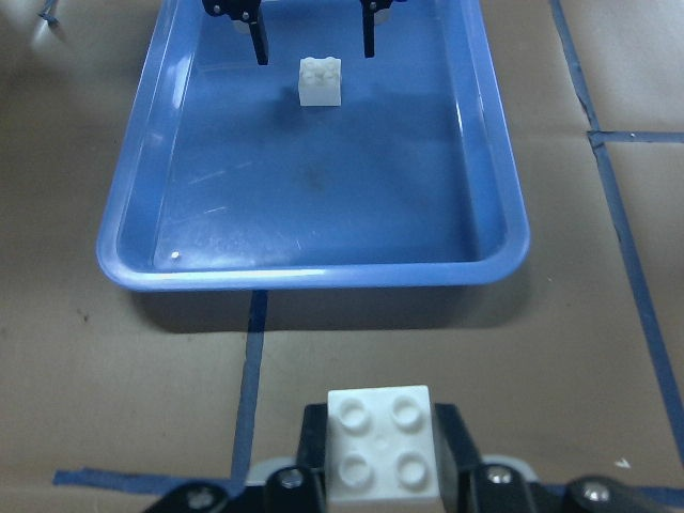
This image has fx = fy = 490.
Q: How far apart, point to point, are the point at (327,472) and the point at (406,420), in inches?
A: 1.6
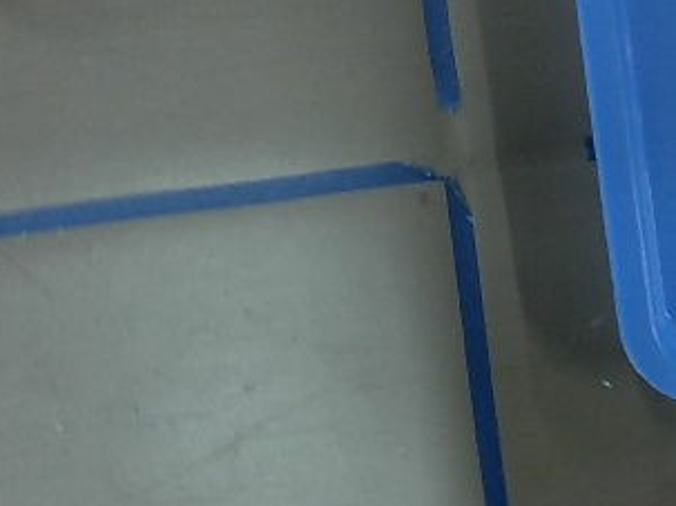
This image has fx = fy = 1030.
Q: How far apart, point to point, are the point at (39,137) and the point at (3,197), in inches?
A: 1.2
